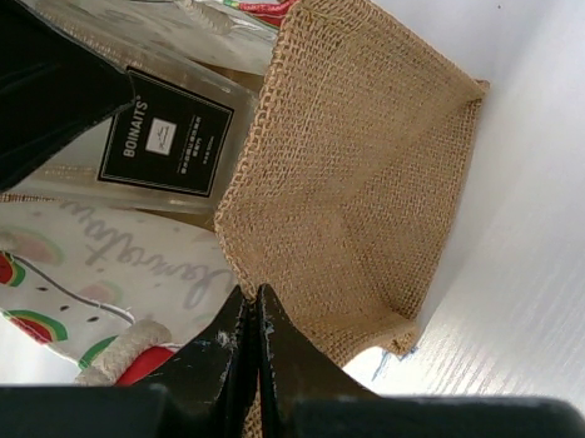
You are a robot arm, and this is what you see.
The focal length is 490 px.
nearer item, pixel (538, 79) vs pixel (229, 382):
pixel (229, 382)
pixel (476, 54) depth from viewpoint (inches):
9.5
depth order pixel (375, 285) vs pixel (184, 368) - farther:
pixel (375, 285)
